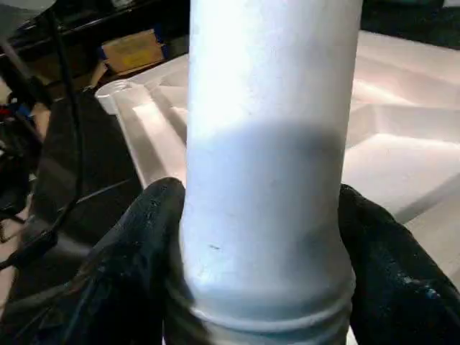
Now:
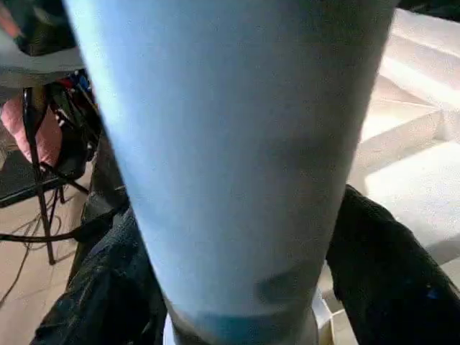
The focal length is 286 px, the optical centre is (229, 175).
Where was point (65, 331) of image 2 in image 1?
on the gripper
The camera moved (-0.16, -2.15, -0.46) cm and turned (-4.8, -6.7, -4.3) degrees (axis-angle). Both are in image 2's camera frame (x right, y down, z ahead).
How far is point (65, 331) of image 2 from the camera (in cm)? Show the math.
Same point in image 1: it moves with the camera, so can't triangulate
Estimated depth ≈ 5.4 cm
